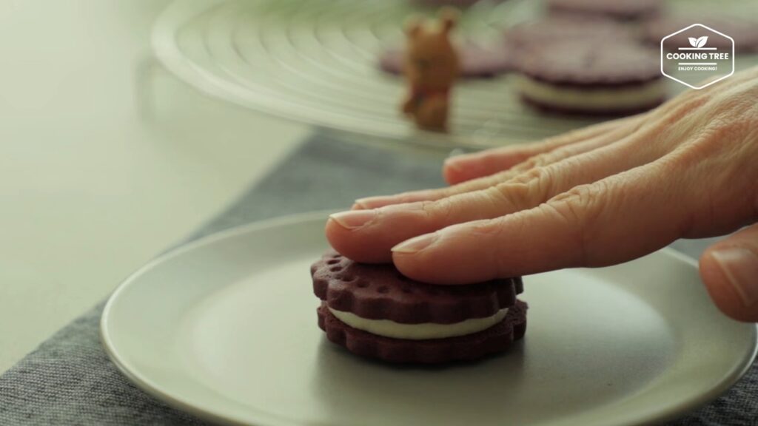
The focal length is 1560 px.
Operator: Which one is deeper in the image, the cream oozing from cookie at (418, 328) or the blurred cookie in background at (591, 78)?
Robot: The blurred cookie in background
Operator: From the camera, how far is the small wooden bear figurine? (Unit: centimetres) A rough figure will do. Don't use digits.
Robot: Sixty-one centimetres
Operator: The top cookie at (405, 294) closer than 78 centimetres to the lens? Return a boolean.
Robot: True
Operator: Which is closer to the camera if you compare the point at (426, 112) and the bottom cookie at (426, 347)?
Robot: The bottom cookie at (426, 347)
Operator: What's the camera depth reading for the red velvet cookie at (414, 313)? (Unit: centimetres) A rough figure will do. Don't use digits.
Robot: Thirty-seven centimetres
Operator: Judging from the image, how far is the top cookie at (405, 294) from the blurred cookie in background at (591, 78)? (Unit: centimetres) A rough figure will do. Don't use digits.
Robot: Twenty-nine centimetres
